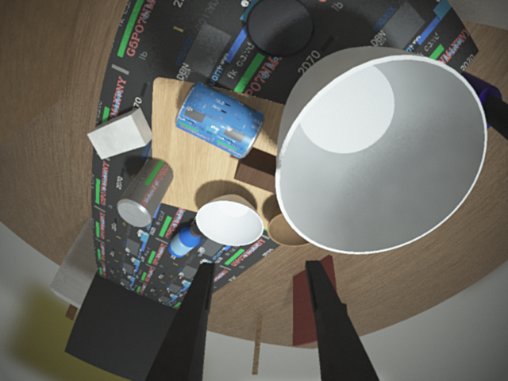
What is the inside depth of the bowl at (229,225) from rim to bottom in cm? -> 5.2
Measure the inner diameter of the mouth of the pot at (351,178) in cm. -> 21.7
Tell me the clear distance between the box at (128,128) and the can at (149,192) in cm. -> 4.3
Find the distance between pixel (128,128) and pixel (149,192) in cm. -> 11.4
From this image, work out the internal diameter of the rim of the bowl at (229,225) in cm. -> 12.7
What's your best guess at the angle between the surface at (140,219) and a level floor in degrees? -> 0
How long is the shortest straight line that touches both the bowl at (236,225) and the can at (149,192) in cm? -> 7.0
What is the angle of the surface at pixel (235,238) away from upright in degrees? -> 27
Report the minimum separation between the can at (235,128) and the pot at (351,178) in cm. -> 3.0
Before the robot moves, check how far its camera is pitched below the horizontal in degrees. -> 49
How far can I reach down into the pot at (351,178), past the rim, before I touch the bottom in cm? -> 17.9
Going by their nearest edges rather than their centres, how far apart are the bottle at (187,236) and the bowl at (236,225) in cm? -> 4.3
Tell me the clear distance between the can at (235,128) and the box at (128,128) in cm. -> 8.1
